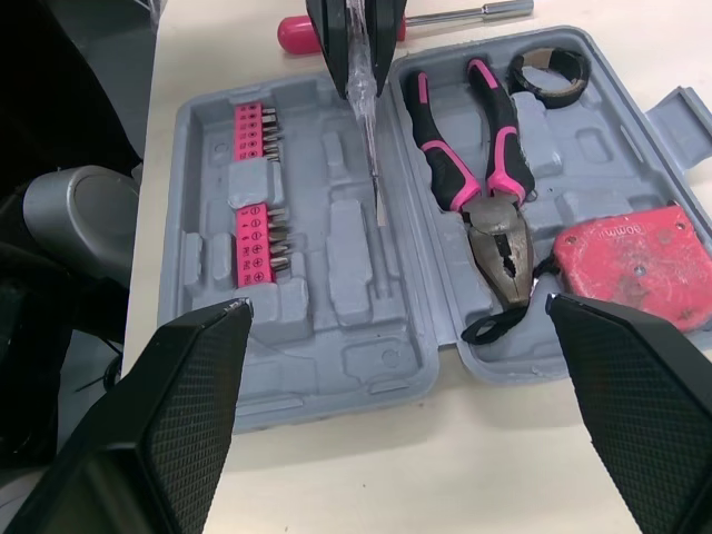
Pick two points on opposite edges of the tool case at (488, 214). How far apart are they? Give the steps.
Actual size ≈ 24.5 cm
Edge pixels: (162, 269), (685, 182)
Size in the image = √((685 - 162)² + (269 - 182)²) = 530 px
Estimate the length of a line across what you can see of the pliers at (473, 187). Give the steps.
Actual size ≈ 4.7 cm
Edge pixels: (435, 198), (529, 172)
Size in the image = √((529 - 435)² + (198 - 172)²) = 98 px
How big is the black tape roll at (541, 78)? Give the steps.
Actual size ≈ 4.3 cm
Edge pixels: (508, 78), (589, 78)
Size in the image = 589 - 508 = 81 px
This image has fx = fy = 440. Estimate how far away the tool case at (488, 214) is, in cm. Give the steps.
Distance from the camera = focal length · actual size / size in the image = 440 · 24.5 / 530 = 20.3 cm
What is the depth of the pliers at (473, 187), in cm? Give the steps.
Distance from the camera = focal length · actual size / size in the image = 440 · 4.7 / 98 = 21.1 cm
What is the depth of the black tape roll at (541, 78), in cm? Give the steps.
Distance from the camera = focal length · actual size / size in the image = 440 · 4.3 / 81 = 23.4 cm
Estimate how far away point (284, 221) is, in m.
0.223
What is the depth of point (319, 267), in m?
0.211
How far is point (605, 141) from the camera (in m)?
0.225
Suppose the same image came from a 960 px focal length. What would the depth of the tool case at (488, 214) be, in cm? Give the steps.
Distance from the camera = focal length · actual size / size in the image = 960 · 24.5 / 530 = 44.4 cm
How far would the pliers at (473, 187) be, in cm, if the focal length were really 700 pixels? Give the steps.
Distance from the camera = focal length · actual size / size in the image = 700 · 4.7 / 98 = 33.6 cm
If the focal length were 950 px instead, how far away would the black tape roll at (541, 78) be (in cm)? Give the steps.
Distance from the camera = focal length · actual size / size in the image = 950 · 4.3 / 81 = 50.4 cm
